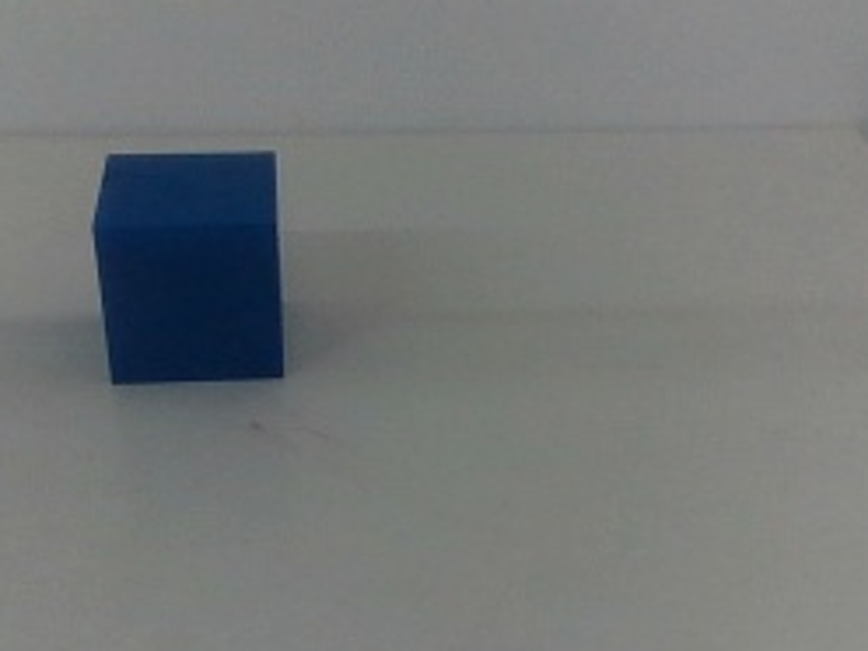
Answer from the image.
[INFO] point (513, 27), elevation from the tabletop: 4.1cm
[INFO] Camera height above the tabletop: 23.6cm
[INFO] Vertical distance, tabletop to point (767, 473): 0.0cm
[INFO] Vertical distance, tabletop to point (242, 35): 3.8cm
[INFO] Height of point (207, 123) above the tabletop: 0.0cm
